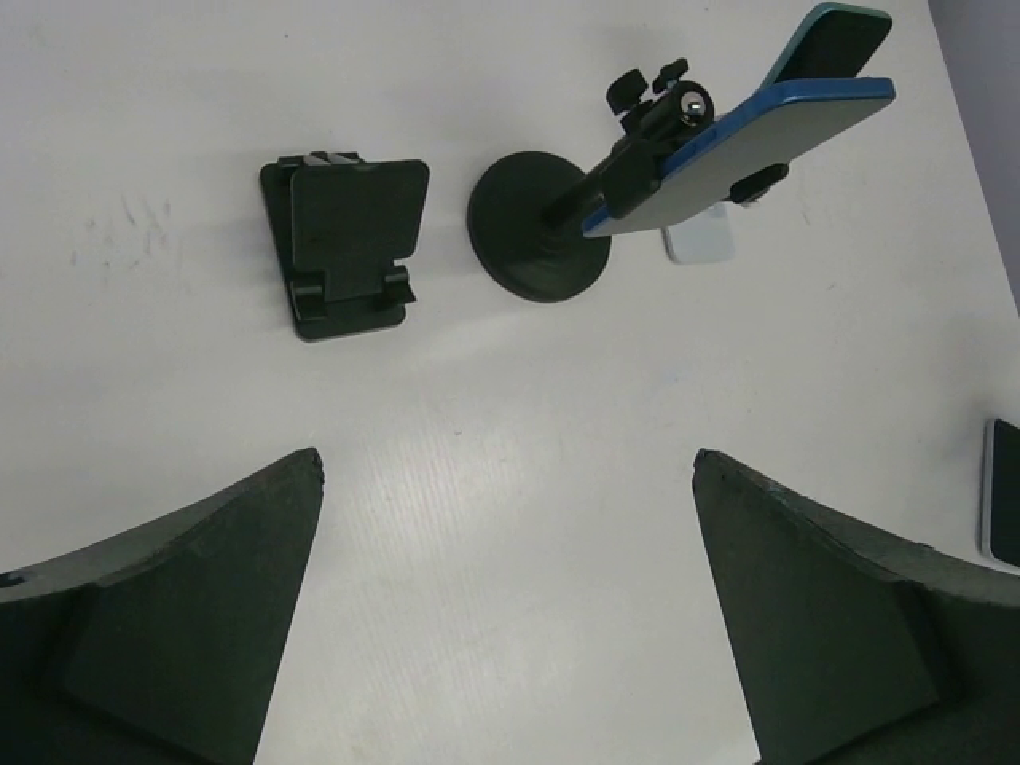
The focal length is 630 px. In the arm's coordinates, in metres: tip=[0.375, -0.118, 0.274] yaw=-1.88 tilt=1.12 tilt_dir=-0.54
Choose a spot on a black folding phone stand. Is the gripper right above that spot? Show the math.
Black folding phone stand: pixel (345, 214)
Where the gripper would land: (336, 490)
Error right in the image ~ -0.017 m
Error up in the image ~ 0.134 m
Image right, in the arm's axes = (cos(yaw), sin(yaw)) = (cos(-1.88), sin(-1.88)) = (-0.304, -0.953)
Image up, in the arm's axes = (-sin(yaw), cos(yaw)) = (0.953, -0.304)
Move = error right * image right + error up * image up = -0.017 * (-0.304, -0.953) + 0.134 * (0.953, -0.304) = (0.133, -0.025) m
Target = tip + move = (0.375, -0.118) + (0.133, -0.025) = (0.508, -0.143) m
Length of the move = sqrt(0.133**2 + (-0.025)**2) = 0.135 m
Lined up (within 0.02 m)? 0.135 >= 0.02, so no
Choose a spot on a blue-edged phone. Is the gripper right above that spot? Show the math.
Blue-edged phone: pixel (788, 118)
Where the gripper would land: (336, 490)
Error right in the image ~ 0.121 m
Error up in the image ~ 0.133 m
Image right, in the arm's axes = (cos(yaw), sin(yaw)) = (cos(-1.88), sin(-1.88)) = (-0.304, -0.953)
Image up, in the arm's axes = (-sin(yaw), cos(yaw)) = (0.953, -0.304)
Move = error right * image right + error up * image up = 0.121 * (-0.304, -0.953) + 0.133 * (0.953, -0.304) = (0.090, -0.156) m
Target = tip + move = (0.375, -0.118) + (0.090, -0.156) = (0.465, -0.274) m
Length of the move = sqrt(0.090**2 + (-0.156)**2) = 0.180 m
Lined up (within 0.02 m)? 0.180 >= 0.02, so no
